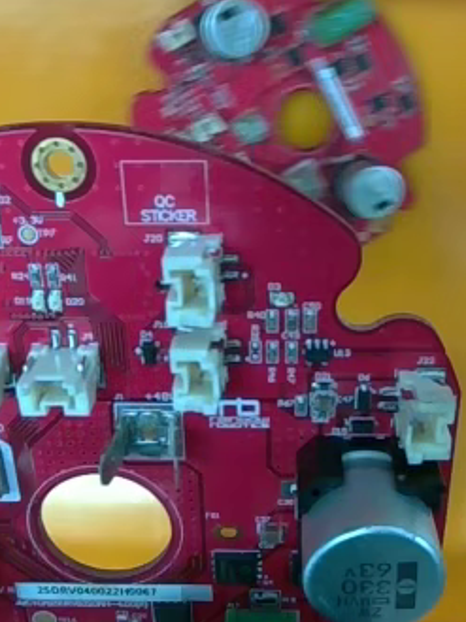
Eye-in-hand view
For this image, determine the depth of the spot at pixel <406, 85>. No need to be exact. The spot at pixel <406, 85> lies at roughly 23 cm from the camera.
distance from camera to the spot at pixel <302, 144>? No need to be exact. The z-distance from the camera to the spot at pixel <302, 144> is 23 cm.
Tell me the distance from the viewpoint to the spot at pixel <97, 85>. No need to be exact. The distance between the lens and the spot at pixel <97, 85> is 23 cm.
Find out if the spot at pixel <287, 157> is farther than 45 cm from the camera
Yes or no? No.
